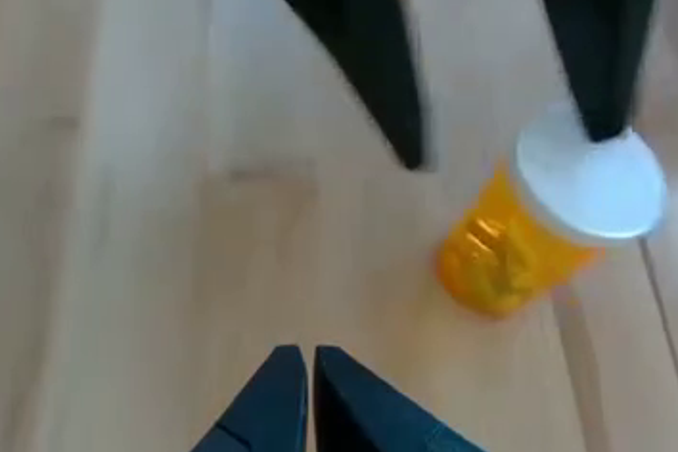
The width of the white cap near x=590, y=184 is 42 millimetres.
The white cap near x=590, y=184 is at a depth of 167 millimetres.
